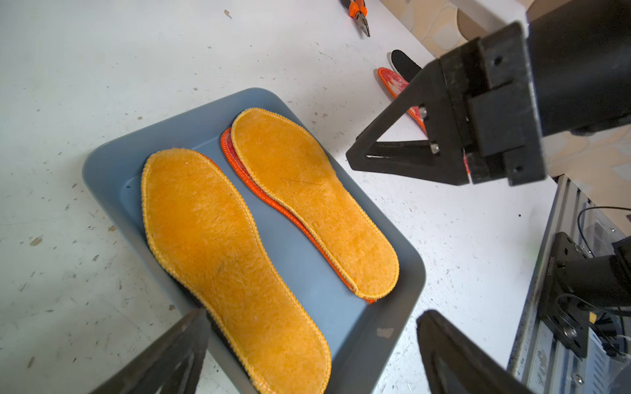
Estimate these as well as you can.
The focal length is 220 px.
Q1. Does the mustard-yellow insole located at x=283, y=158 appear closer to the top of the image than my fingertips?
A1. yes

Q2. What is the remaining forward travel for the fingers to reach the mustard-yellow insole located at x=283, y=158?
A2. 171 millimetres

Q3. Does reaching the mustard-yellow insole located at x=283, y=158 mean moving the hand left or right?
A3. left

